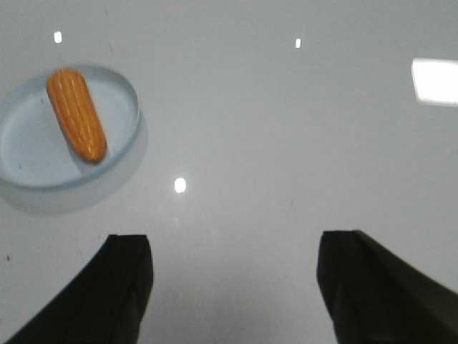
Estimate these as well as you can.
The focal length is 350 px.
So how far away from us is the plate in this picture?
Options: 0.417 m | 0.282 m | 0.618 m
-> 0.417 m
What's the as-the-crow-flies distance from the corn at (x=69, y=94) to the plate at (x=39, y=159)?
Options: 0.043 m | 0.083 m | 0.318 m | 0.163 m
-> 0.083 m
How wide does the corn measure?
Options: 0.041 m | 0.065 m
-> 0.041 m
